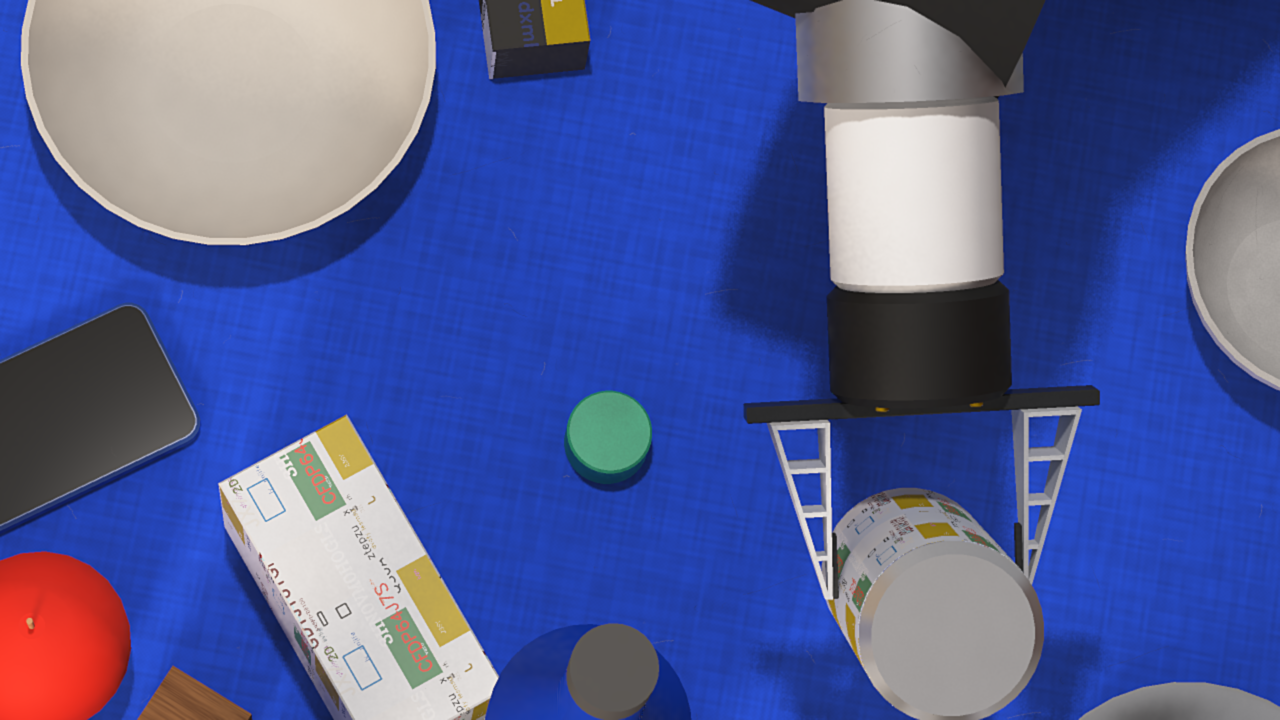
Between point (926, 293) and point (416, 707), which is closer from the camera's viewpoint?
point (926, 293)

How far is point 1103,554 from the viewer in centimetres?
144.9

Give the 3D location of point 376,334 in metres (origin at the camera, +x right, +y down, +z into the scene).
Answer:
(-0.115, -0.011, 1.447)

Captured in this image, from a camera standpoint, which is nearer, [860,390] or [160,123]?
[860,390]

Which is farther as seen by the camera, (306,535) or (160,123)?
(160,123)

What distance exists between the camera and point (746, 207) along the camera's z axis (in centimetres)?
147.9

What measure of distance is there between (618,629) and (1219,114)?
522mm

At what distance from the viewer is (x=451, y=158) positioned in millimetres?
1473

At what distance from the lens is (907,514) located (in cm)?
122.1

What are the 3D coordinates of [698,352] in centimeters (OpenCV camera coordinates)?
(2.6, -0.3, 145.8)

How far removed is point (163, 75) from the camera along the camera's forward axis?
146.7cm

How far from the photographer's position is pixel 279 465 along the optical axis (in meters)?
1.346

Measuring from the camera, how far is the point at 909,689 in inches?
45.86

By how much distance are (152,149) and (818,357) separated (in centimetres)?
30.7

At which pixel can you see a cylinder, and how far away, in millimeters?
[607,437], 1422 millimeters

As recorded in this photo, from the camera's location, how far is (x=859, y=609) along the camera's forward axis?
46.02 inches

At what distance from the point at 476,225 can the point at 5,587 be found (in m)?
0.270

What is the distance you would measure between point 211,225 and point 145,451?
0.101 m

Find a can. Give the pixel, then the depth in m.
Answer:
[934, 606], 1.162 m
